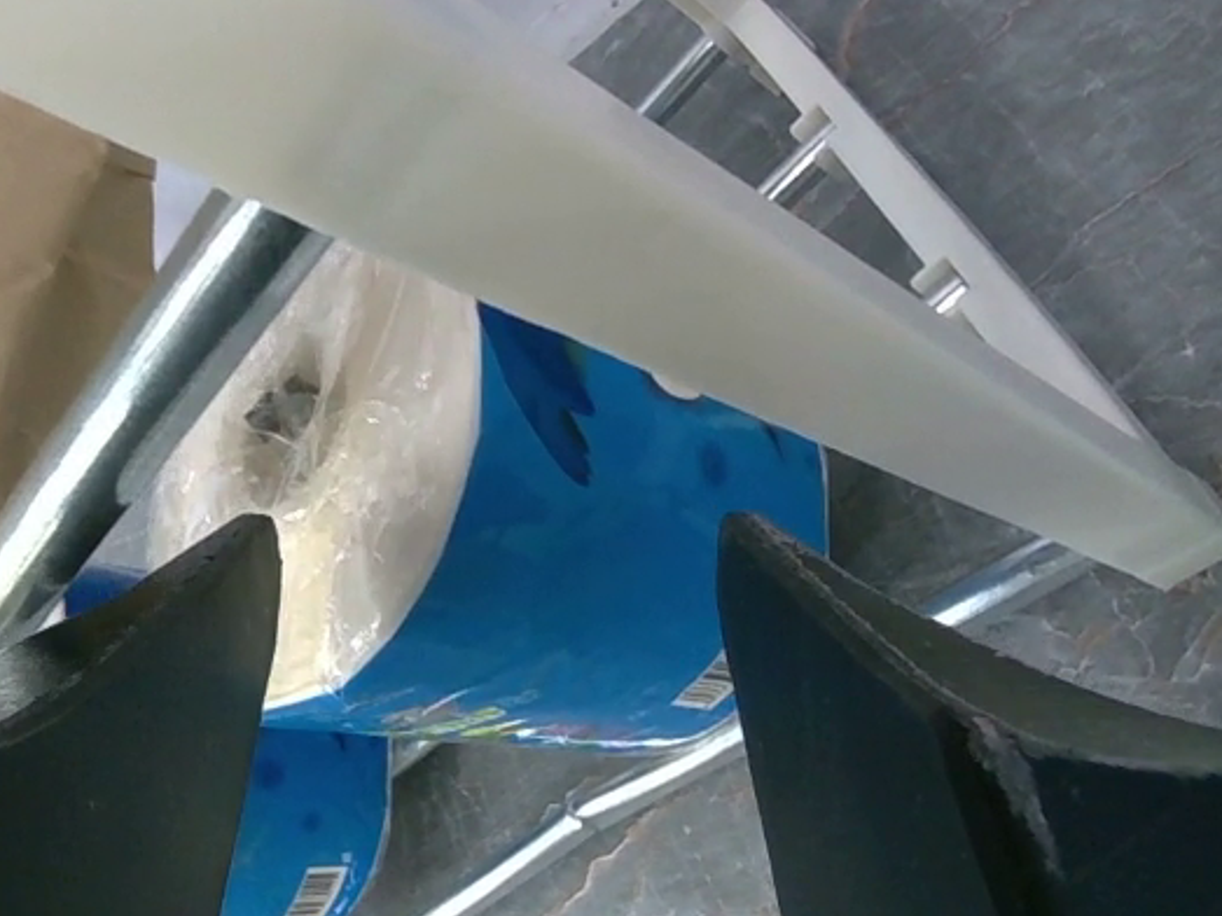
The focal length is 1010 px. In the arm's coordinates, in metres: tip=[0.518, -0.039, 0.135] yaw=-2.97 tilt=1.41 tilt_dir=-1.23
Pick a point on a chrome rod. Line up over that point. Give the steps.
Chrome rod: pixel (225, 281)
Spot straight below the gripper: (499, 535)
Gap right in the picture ≈ 0.039 m (measured in the arm's xy plane; from this camera angle, the point appears left of the landing spot)
Gap up in the picture ≈ -0.005 m (measured in the arm's xy plane; from this camera angle, the point appears above the landing spot)
Picture right, in the arm's axes = (cos(yaw), sin(yaw)) = (cos(-2.97), sin(-2.97)) = (-0.985, -0.171)
Picture up, in the arm's axes = (-sin(yaw), cos(yaw)) = (0.171, -0.985)
Move = gap right × picture right + gap up × picture up = 0.039 × (-0.985, -0.171) + (-0.005) × (0.171, -0.985) = (-0.039, -0.002) m
Target = tip + move = (0.518, -0.039) + (-0.039, -0.002) = (0.479, -0.041) m
Length of the move = √((-0.039)² + (-0.002)²) = 0.039 m
Lined up before the move (within 0.02 m)? 0.039 ≥ 0.02, so no
